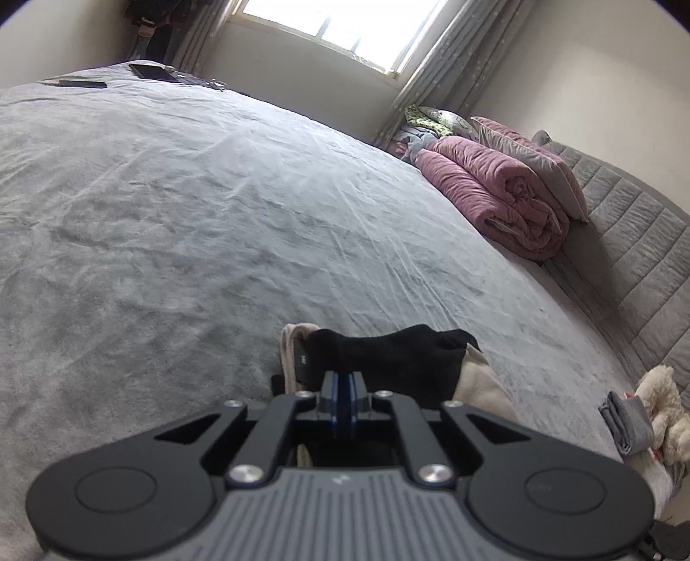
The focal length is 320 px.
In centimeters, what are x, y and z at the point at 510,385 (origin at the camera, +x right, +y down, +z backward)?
(21.2, 10.0, -35.3)

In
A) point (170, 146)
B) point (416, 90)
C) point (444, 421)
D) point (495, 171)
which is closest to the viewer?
point (444, 421)

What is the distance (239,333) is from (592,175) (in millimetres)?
1724

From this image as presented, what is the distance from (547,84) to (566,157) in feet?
2.583

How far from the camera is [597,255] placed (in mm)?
1010

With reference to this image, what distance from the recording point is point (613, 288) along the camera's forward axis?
0.912m

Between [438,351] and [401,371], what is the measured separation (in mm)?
42

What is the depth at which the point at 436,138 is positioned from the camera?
1.732 meters

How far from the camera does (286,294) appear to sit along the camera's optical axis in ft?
0.912

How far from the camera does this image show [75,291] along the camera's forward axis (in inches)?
6.54

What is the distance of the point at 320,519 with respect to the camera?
0.048m

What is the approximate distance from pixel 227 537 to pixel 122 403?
5.39 inches

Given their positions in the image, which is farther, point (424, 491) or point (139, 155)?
point (139, 155)

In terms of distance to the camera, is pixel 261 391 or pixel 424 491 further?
pixel 261 391

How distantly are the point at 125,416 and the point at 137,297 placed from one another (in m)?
0.090

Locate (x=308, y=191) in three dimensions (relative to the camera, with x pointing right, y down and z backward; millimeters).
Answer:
(-52, -184, -508)

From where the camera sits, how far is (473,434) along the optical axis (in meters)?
0.073

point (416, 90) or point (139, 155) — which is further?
point (416, 90)

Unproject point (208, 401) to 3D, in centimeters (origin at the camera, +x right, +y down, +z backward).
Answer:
(-7.6, 5.5, -16.9)

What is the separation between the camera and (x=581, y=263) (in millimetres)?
1071

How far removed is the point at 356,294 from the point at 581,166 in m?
1.645

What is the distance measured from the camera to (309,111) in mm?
2157

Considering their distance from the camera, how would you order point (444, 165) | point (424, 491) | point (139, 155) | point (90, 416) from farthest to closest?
point (444, 165) > point (139, 155) > point (90, 416) > point (424, 491)
